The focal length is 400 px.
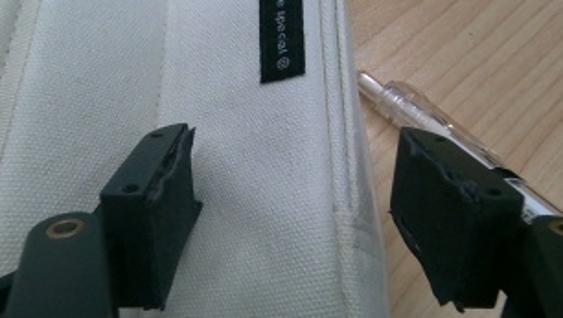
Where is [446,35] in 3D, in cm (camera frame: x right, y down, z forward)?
(6.8, -5.1, 16.8)

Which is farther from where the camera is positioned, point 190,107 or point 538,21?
point 538,21

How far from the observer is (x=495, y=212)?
7.2 centimetres

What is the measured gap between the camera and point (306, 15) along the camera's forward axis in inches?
5.29

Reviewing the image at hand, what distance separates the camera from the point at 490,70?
0.533ft

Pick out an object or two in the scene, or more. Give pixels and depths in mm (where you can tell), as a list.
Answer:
- pen (431, 124)
- pencil case (232, 175): 113 mm

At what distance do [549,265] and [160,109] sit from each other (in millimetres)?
119

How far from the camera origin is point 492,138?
0.15 meters

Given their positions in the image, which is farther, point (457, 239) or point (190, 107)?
point (190, 107)

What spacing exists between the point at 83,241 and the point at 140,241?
0.01 meters

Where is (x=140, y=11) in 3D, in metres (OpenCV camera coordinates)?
(-0.055, -0.057, 0.153)

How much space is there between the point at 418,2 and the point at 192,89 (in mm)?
106

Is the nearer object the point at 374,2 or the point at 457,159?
the point at 457,159

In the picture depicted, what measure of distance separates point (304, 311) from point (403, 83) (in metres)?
0.10

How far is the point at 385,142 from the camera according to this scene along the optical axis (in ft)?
0.47

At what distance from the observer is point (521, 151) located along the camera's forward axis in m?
0.15

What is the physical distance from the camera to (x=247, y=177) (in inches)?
4.34

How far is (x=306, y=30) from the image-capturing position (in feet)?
0.43
